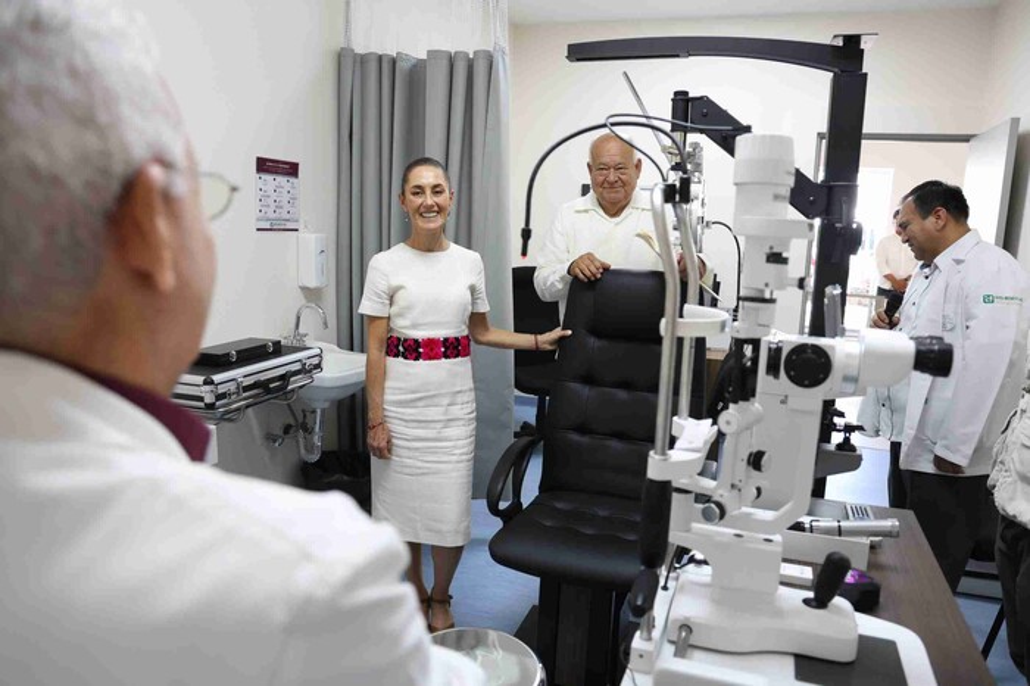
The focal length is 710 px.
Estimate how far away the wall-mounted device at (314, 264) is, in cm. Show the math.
Edge pixels: (312, 232), (312, 289)
True size: about 22.4 cm
Size in pixels = 289 - 232 = 57 px
Depth = focal length * true size / size in pixels = 710 * 22.4 / 57 = 279.0 cm
